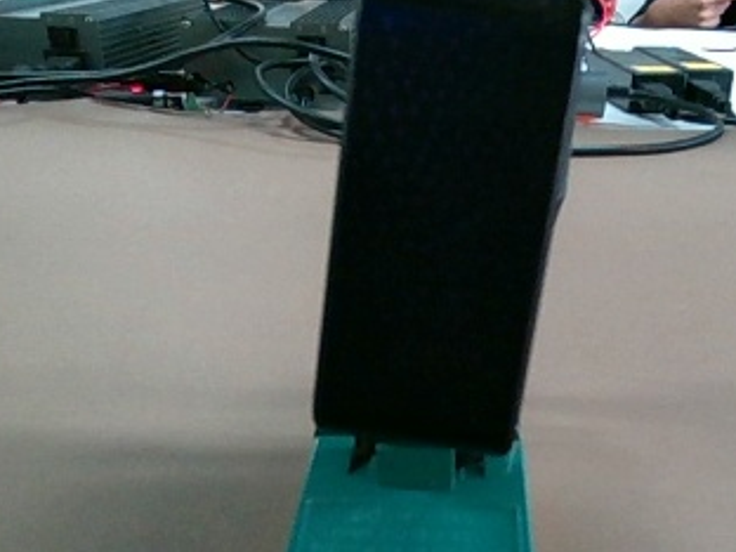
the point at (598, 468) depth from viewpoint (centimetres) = 23.0
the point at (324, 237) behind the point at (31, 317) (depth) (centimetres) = 7.6
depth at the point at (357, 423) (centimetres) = 15.4
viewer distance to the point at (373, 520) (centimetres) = 16.1
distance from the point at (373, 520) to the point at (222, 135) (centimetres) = 44.8
